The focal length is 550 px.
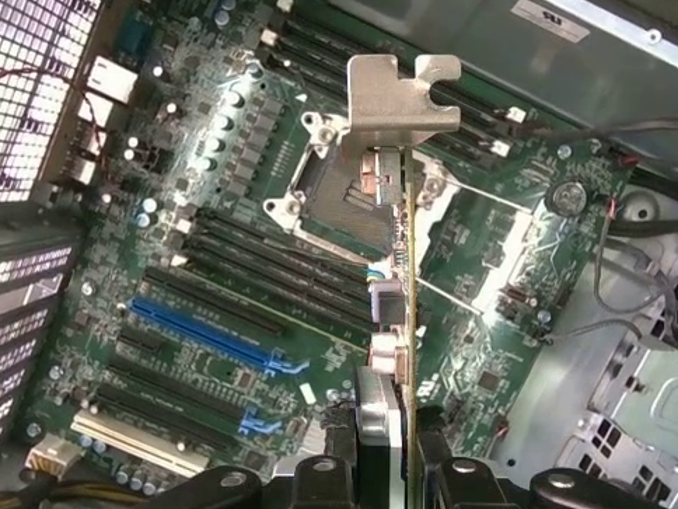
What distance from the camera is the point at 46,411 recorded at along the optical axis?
35.1 centimetres

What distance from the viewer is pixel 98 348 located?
0.34m

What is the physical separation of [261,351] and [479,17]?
222 millimetres

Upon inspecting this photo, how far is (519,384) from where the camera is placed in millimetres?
346

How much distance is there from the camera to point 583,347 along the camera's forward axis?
0.36 metres

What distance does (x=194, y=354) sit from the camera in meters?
0.34

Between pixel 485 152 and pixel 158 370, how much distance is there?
240 millimetres

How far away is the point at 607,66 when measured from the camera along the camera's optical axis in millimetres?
230

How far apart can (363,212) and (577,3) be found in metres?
0.18

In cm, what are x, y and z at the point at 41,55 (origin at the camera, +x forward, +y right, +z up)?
(25.4, -13.6, 9.1)

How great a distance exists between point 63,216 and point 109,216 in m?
0.03

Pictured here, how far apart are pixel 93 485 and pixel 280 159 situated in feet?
0.76

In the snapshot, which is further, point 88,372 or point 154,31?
point 88,372

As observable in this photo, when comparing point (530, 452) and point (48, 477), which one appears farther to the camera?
point (530, 452)

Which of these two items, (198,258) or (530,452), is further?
(530,452)

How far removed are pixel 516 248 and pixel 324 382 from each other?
5.68 inches

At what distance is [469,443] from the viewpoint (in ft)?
1.15

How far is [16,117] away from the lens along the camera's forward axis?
256 mm

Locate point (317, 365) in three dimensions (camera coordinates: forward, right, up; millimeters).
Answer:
(345, -13, -69)

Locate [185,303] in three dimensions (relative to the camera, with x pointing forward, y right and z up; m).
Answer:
(0.339, -0.094, -0.030)

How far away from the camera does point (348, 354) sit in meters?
0.34
